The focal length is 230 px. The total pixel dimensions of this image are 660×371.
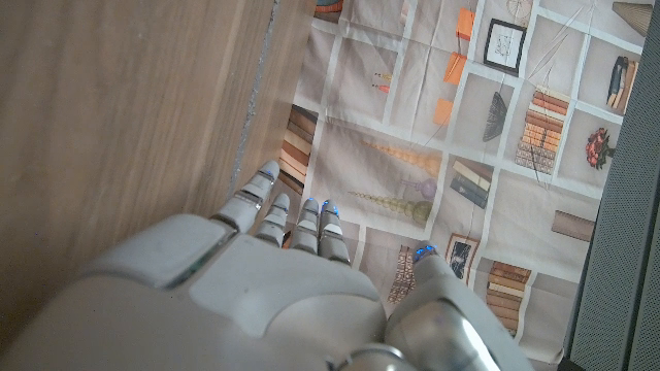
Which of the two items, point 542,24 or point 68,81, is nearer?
point 68,81

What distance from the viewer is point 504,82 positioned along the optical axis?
54.9 centimetres

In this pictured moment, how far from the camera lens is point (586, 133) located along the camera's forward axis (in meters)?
0.576

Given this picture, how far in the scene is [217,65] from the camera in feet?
0.551

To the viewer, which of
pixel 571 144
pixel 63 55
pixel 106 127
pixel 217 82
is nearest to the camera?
pixel 63 55

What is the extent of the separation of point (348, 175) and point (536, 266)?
52.1 centimetres

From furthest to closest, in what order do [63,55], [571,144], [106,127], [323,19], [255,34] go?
[571,144]
[323,19]
[255,34]
[106,127]
[63,55]

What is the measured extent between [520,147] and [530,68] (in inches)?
6.91

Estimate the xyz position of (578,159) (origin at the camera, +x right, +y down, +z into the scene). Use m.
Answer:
(0.610, -0.080, 0.577)

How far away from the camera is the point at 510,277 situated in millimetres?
575

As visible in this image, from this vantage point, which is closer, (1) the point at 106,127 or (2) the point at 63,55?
(2) the point at 63,55

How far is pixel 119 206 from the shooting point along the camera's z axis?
4.42 inches

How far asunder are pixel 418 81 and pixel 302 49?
0.269 m

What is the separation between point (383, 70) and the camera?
532mm

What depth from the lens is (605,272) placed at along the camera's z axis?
42.91 inches

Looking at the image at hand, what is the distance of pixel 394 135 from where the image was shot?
1.757 feet

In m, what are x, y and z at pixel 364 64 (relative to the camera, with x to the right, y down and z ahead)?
(0.070, -0.275, 0.530)

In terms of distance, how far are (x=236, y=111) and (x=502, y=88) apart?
615 millimetres

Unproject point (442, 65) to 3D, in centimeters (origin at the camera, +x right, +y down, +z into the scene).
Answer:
(25.2, -27.5, 53.4)

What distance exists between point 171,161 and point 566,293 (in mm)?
863

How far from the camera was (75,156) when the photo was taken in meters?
0.087

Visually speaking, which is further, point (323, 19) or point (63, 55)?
point (323, 19)
